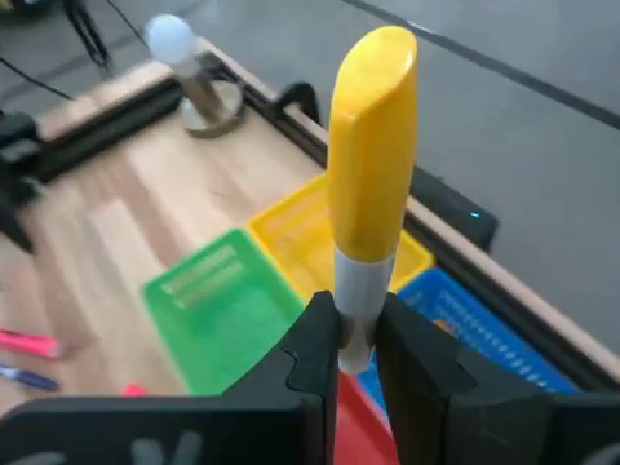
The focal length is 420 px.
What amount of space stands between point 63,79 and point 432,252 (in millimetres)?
2906

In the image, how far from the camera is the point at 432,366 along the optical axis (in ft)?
0.218

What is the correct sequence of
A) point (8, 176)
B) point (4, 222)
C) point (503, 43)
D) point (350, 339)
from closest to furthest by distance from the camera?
point (350, 339) → point (4, 222) → point (8, 176) → point (503, 43)

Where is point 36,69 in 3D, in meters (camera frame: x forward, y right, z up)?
(2.737, -1.782, 1.066)

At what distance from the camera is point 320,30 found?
234.6 centimetres

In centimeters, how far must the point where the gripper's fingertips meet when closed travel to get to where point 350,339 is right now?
1.4

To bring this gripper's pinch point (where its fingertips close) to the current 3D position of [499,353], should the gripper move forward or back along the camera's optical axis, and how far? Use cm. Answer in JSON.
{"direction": "forward", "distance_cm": 22.7}

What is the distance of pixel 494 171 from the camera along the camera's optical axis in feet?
5.073

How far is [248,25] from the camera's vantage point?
2518mm

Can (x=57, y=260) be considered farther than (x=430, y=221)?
Yes

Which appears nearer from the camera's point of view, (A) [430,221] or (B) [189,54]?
(A) [430,221]

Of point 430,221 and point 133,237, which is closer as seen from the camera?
point 430,221

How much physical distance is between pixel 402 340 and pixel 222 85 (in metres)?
0.608

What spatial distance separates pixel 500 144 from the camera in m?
1.623

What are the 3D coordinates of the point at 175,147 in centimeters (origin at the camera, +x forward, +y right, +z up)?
(60.2, -19.3, 12.1)

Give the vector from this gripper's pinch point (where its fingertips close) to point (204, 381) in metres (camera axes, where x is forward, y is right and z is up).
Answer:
(0.254, -0.103, -0.110)

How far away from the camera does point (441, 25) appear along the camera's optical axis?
7.143ft

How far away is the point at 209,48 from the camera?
706 millimetres

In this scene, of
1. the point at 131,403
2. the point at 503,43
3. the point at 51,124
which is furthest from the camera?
the point at 503,43

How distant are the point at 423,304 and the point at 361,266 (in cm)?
31.5

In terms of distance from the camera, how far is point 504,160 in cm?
156.7

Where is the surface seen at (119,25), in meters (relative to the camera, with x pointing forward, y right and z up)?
(2.732, -1.240, 1.350)

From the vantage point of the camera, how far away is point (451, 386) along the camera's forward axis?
0.060 meters

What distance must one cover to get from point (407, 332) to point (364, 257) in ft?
0.056

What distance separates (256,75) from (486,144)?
3.959 feet

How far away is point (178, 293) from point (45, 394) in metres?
0.161

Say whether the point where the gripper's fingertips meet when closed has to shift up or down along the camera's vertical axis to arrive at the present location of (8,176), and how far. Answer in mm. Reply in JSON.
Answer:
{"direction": "up", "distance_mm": 63}
